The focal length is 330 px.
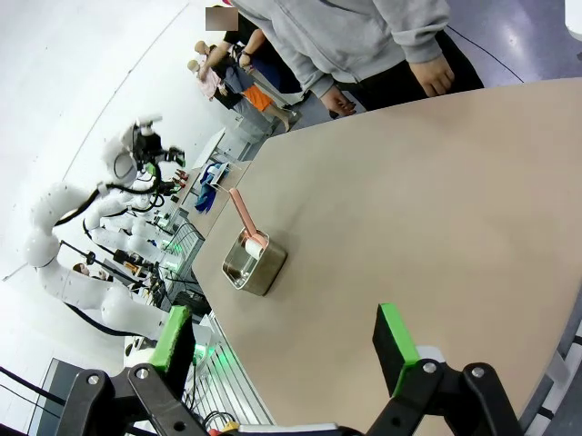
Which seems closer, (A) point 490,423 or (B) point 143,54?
(A) point 490,423

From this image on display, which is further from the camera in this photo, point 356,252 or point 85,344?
point 85,344

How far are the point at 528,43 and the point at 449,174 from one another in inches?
71.75

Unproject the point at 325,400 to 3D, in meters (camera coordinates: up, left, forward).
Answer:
(-0.228, -0.043, 0.389)

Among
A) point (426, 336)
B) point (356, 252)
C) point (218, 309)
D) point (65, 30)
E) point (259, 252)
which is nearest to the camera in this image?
point (426, 336)

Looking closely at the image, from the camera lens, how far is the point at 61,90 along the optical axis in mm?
3488

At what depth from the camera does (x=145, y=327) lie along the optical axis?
96.3 cm

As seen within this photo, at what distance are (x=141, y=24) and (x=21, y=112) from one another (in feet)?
7.061

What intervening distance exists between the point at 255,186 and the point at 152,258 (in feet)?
4.543

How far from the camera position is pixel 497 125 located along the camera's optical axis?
1.238 feet

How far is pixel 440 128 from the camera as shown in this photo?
477 mm

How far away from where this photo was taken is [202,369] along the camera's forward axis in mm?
1027

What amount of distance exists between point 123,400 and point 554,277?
0.335 metres

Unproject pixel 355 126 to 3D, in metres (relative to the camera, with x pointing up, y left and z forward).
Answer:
(0.225, -0.143, 0.720)

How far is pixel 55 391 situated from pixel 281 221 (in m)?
1.149

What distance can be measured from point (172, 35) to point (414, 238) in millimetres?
4945

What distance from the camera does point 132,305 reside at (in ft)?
3.082

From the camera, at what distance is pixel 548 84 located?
12.66 inches

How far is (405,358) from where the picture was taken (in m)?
0.095

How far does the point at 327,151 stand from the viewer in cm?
77.3

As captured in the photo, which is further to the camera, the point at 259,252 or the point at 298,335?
the point at 259,252

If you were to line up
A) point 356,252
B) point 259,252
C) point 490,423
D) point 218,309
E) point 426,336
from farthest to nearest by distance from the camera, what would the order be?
1. point 218,309
2. point 259,252
3. point 356,252
4. point 426,336
5. point 490,423

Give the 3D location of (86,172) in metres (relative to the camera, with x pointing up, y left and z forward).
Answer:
(0.724, 2.776, 3.825)
